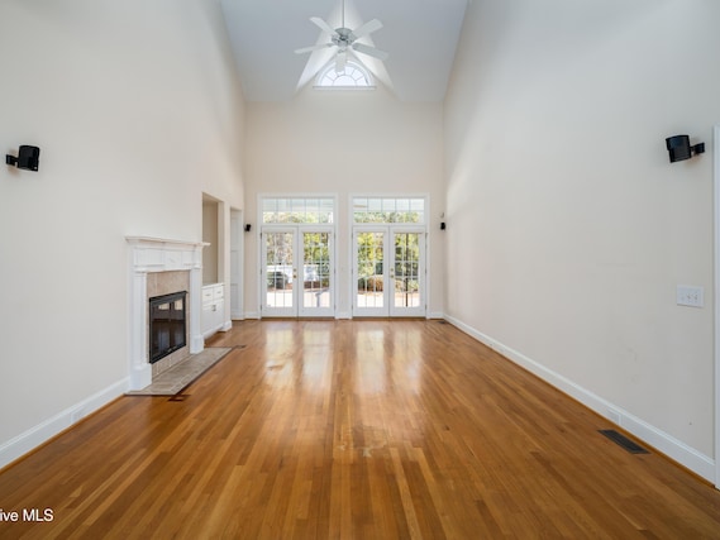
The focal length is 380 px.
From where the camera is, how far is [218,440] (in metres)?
2.49

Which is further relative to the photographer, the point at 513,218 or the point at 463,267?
the point at 463,267

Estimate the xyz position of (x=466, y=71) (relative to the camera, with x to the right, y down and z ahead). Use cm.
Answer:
(176, -331, 638)

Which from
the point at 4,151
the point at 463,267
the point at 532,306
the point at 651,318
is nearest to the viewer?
the point at 4,151

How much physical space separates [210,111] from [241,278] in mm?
3213

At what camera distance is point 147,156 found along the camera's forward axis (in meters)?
3.76

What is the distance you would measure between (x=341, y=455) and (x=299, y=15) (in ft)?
22.3

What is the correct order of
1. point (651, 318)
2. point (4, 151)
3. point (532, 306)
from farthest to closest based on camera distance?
1. point (532, 306)
2. point (651, 318)
3. point (4, 151)

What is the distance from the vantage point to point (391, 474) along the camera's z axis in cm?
213

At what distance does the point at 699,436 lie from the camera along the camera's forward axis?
222 centimetres

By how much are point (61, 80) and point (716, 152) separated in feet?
13.5

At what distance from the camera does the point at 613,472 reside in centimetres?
221

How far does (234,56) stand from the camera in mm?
6840

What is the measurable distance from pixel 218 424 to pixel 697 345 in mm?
3100

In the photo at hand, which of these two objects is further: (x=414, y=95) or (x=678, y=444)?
(x=414, y=95)

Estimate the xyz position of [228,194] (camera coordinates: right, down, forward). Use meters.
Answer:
(-2.33, -1.34, 6.56)

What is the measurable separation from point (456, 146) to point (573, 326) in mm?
4482

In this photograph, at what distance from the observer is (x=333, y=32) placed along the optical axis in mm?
5125

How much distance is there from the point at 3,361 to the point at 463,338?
17.6 feet

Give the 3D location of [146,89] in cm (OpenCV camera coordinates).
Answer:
(-217, -183, 372)

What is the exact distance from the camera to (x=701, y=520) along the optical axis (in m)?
1.83

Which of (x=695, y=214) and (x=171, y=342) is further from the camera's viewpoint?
(x=171, y=342)

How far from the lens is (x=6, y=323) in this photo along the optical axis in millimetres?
2152
